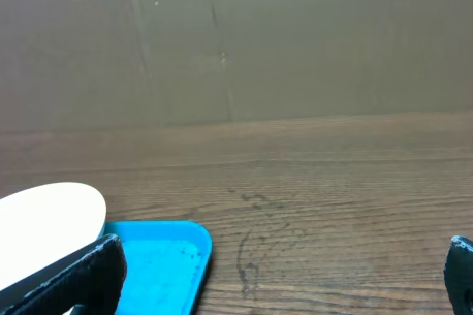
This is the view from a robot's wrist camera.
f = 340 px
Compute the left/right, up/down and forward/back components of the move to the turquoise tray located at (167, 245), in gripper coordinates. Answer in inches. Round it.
Left 5 inches, down 7 inches, forward 8 inches

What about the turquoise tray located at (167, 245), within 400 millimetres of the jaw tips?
Yes

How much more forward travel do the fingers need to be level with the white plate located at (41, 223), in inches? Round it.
Roughly 9 inches

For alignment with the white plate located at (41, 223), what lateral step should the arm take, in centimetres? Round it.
Left 28 centimetres

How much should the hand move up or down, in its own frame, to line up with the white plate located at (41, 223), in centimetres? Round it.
Down 19 centimetres

